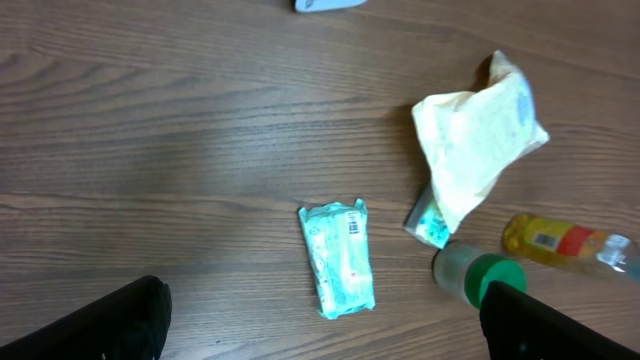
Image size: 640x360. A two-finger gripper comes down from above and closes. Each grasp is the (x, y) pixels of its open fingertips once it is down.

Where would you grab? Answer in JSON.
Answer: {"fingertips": [[299, 266], [370, 249]]}

